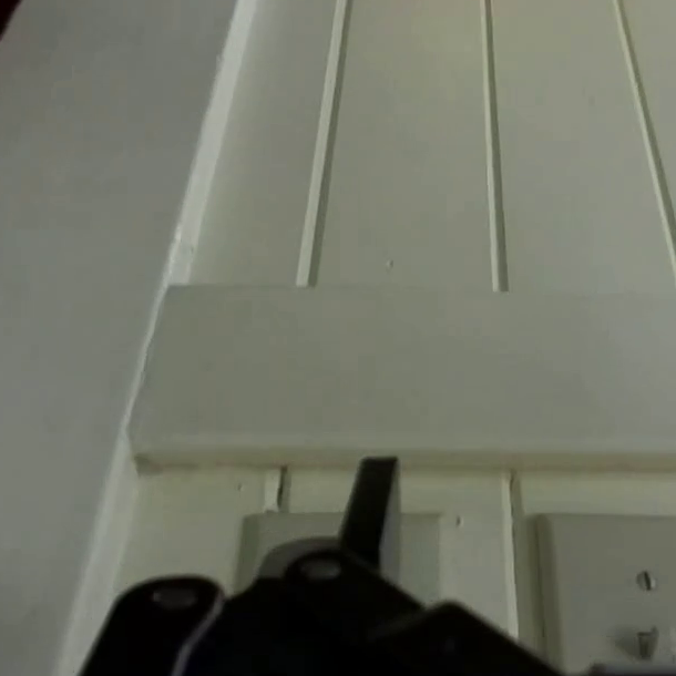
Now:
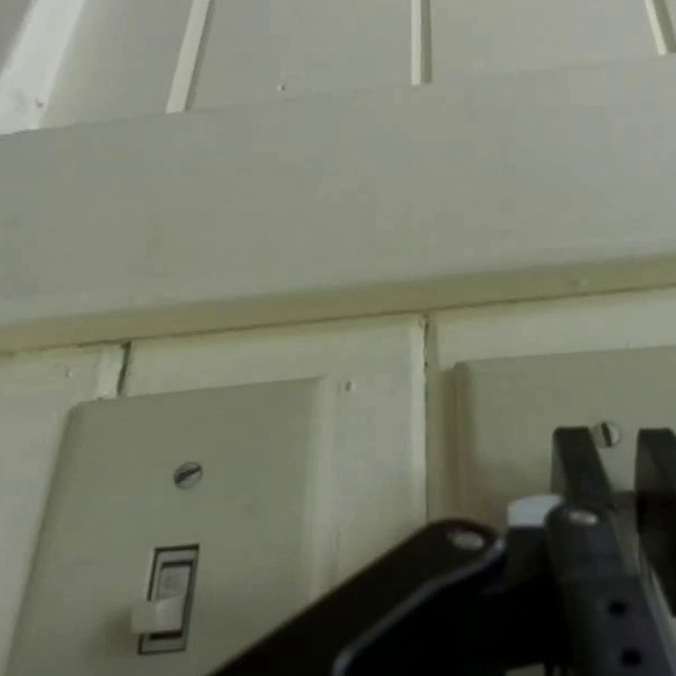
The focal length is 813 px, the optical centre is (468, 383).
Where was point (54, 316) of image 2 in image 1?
[243, 447]
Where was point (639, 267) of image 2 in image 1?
[669, 459]
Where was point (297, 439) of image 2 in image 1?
[425, 561]
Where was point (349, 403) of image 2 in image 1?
[459, 536]
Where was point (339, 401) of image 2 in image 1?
[452, 534]
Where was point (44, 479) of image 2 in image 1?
[230, 573]
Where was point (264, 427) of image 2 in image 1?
[401, 550]
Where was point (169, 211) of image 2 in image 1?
[328, 371]
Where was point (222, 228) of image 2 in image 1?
[370, 392]
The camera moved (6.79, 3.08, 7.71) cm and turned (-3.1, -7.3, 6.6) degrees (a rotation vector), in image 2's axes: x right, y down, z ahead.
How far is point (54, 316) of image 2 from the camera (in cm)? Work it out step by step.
In image 1: (243, 447)
Lens distortion: small
With the camera's turn undone = (243, 447) rotated by (3.1, 7.3, -6.6) degrees = (358, 421)
Shift in x = 358 - 54 = 304 px
Pixels from centre = 358 - 468 = -110 px
Depth = (focal length × move right - pixels from centre × move ahead) / shift = (813 × 6.79 - (-110) × 7.71) / 304 = (5520.27 - (-848.1)) / 304 = 6368.37 / 304 = 20.9 cm
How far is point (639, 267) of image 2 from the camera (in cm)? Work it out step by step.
In image 1: (669, 459)
Lens distortion: small
With the camera's turn undone = (669, 459) rotated by (3.1, 7.3, -6.6) degrees = (787, 386)
Shift in x = 787 - 639 = 148 px
Pixels from centre = 787 - 468 = 319 px
Depth = (focal length × move right - pixels from centre × move ahead) / shift = (813 × 6.79 - 319 × 7.71) / 148 = (5520.27 - 2459.49) / 148 = 3060.78 / 148 = 20.7 cm
